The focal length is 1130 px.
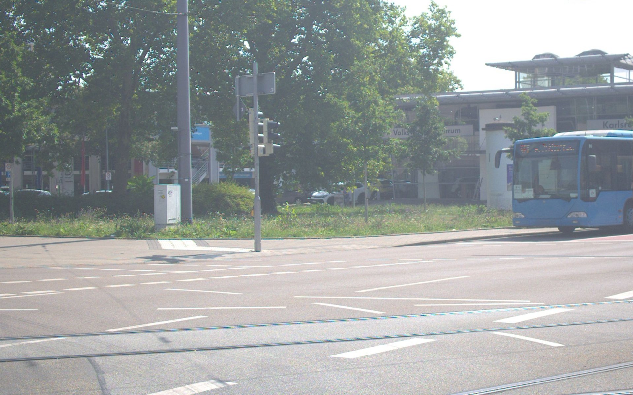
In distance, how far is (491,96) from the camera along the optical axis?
249 ft

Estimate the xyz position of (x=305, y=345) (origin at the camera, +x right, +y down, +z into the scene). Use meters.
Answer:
(-0.08, 1.42, 10.62)

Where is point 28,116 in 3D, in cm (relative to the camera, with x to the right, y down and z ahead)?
(-847, -227, 3350)

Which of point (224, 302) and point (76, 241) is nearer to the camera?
point (224, 302)

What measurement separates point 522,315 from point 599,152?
20.5 metres

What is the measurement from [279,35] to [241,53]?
6703mm

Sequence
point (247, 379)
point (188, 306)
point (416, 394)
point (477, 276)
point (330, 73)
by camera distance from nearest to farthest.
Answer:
point (416, 394), point (247, 379), point (188, 306), point (477, 276), point (330, 73)

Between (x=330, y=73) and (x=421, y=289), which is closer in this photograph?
(x=421, y=289)

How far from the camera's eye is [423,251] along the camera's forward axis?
25631 mm

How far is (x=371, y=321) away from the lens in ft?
40.4

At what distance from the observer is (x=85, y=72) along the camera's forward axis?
172 ft

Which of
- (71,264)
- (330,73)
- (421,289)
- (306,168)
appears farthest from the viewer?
(306,168)

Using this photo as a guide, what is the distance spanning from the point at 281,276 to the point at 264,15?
1398 inches

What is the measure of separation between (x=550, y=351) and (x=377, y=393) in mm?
2527

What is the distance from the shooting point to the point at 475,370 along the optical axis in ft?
29.9

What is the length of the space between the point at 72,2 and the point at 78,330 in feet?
104

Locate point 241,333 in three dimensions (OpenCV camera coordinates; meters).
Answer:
(-0.73, 1.41, 11.38)

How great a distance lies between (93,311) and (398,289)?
171 inches

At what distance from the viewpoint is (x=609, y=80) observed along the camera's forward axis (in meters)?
71.4

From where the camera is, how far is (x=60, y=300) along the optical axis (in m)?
14.4

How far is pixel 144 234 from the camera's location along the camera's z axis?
30393 mm

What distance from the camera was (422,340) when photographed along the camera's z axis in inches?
426

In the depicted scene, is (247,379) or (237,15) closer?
(247,379)
